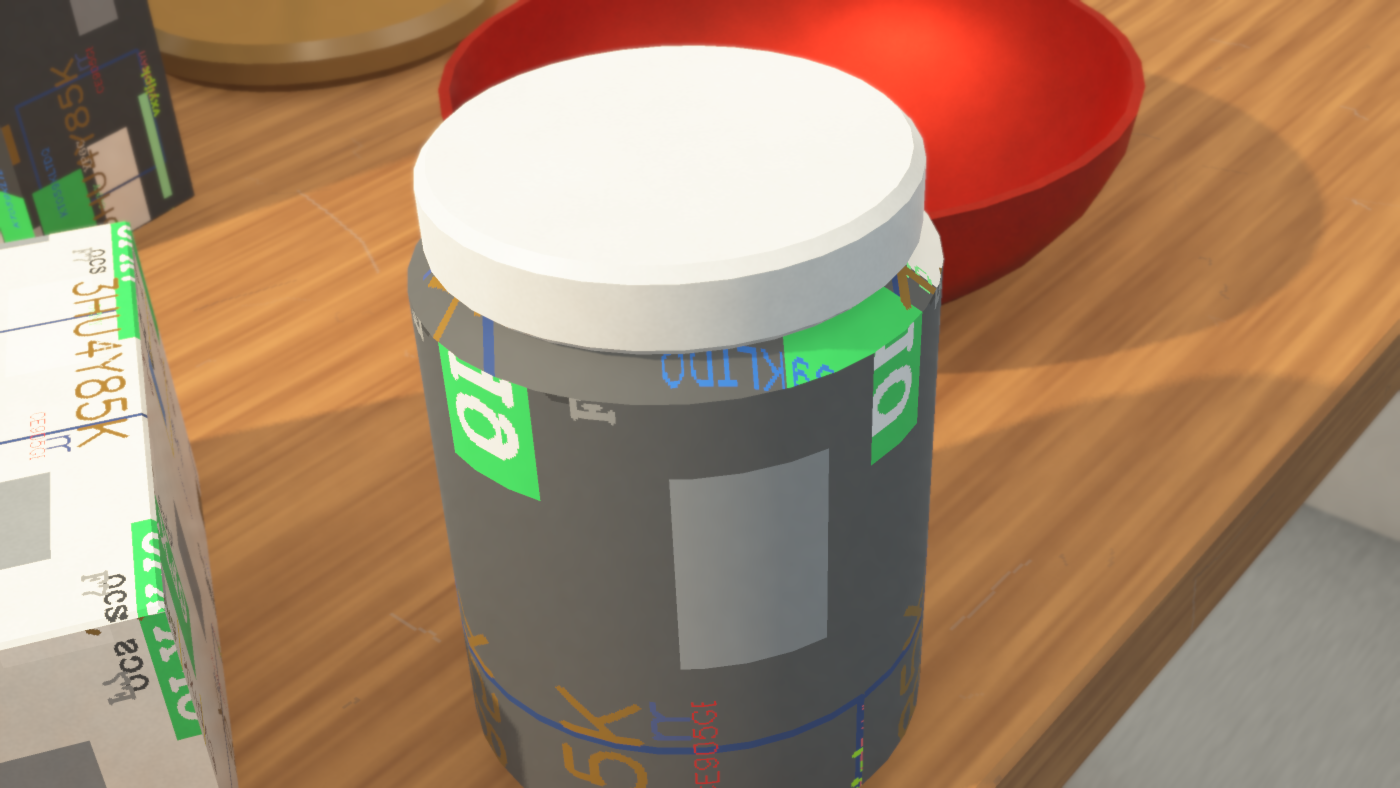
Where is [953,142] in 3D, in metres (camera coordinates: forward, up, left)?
(0.494, 0.077, -0.077)

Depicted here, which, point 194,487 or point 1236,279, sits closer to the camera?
point 194,487

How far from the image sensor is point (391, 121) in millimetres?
551

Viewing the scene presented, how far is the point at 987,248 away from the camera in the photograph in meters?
0.379

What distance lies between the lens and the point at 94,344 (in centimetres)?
30.8

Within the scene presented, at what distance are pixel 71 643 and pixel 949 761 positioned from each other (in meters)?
0.159

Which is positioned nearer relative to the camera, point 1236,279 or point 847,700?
point 847,700

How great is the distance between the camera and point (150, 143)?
488mm

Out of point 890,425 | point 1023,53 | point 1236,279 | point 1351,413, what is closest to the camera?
point 890,425

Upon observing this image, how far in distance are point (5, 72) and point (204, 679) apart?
228 millimetres

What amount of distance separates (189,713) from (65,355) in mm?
84

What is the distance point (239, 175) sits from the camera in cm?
52.2

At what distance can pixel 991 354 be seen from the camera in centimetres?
42.1

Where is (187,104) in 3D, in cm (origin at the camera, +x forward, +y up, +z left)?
(56.9, 10.2, 18.0)

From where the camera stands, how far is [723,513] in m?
0.244

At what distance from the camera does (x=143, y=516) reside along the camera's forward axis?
26.4 centimetres
